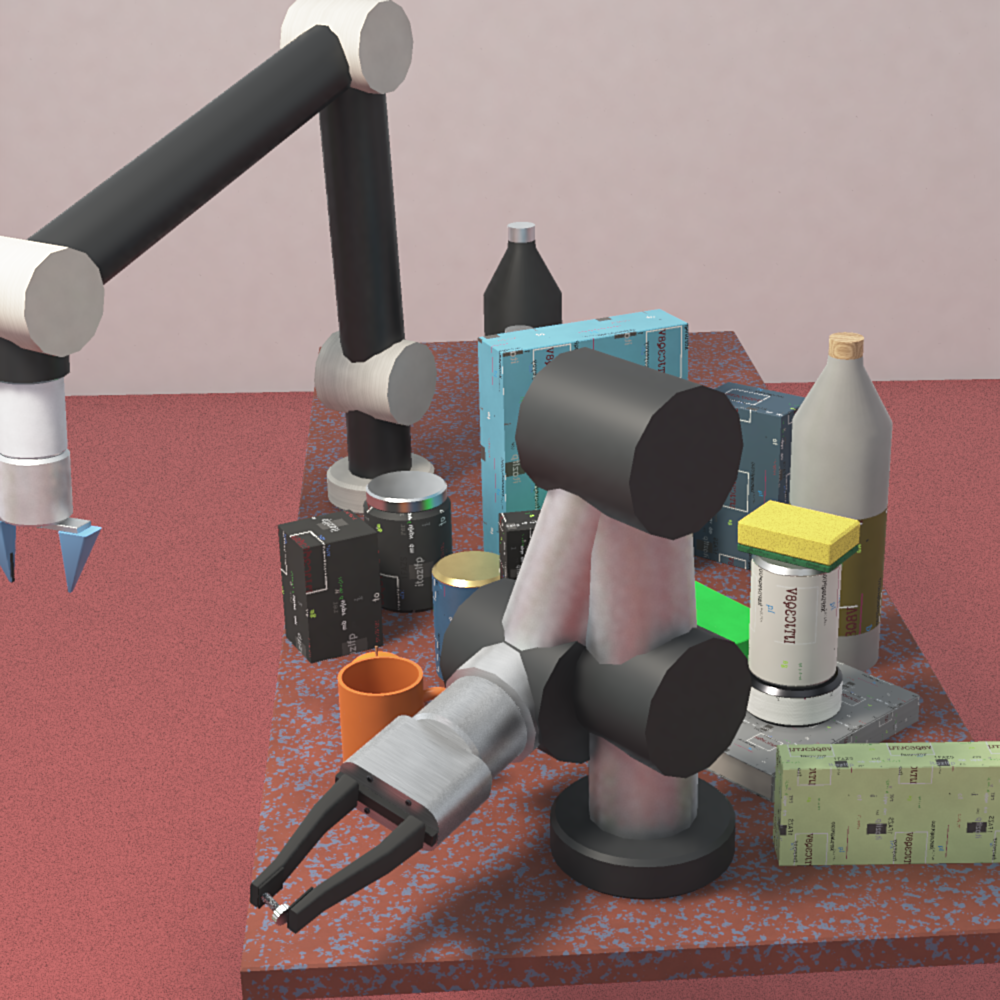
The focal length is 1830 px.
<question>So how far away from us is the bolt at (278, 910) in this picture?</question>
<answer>approximately 3.9 feet</answer>
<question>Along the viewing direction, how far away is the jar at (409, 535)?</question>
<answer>approximately 5.9 feet</answer>
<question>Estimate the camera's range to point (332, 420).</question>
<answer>approximately 7.8 feet</answer>
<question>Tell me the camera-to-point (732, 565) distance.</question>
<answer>approximately 6.3 feet</answer>
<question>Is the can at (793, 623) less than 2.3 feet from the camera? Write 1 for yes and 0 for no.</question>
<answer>0</answer>
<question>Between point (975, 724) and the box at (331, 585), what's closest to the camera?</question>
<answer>the box at (331, 585)</answer>
